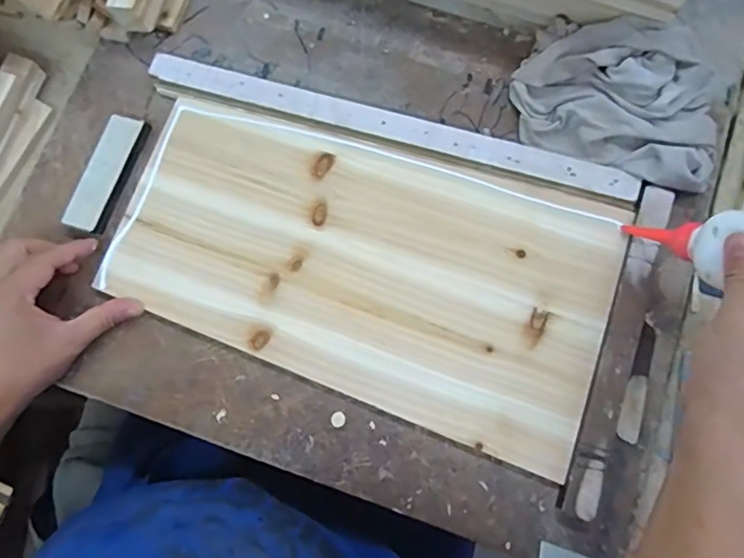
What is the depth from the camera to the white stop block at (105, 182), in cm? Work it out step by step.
Edges: (133, 118), (78, 232)
Actual size across the view ≈ 11.4 cm
Apparent size = √((133 − 78)² + (232 − 118)²) = 127 px
Focal length ≈ 550 px
Depth = focal length × actual size ÷ apparent size = 550 × 11.4 ÷ 127 = 49.4 cm
